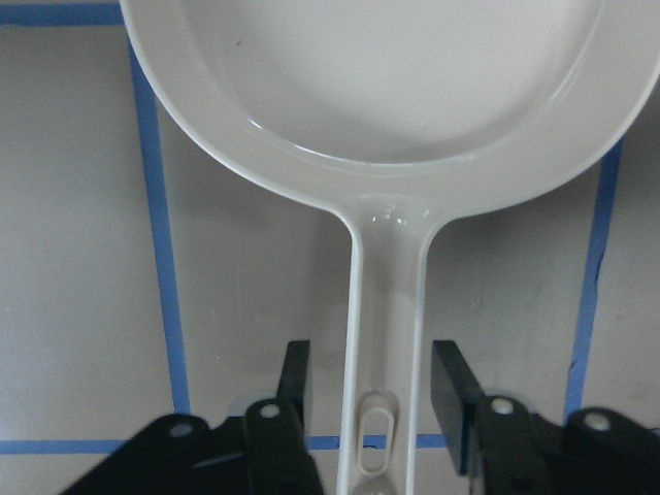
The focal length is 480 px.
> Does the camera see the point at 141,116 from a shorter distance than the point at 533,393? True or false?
True
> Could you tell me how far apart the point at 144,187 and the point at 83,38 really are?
Approx. 75 mm
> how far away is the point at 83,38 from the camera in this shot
Approx. 230 mm
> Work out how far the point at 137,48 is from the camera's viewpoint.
Approx. 190 mm
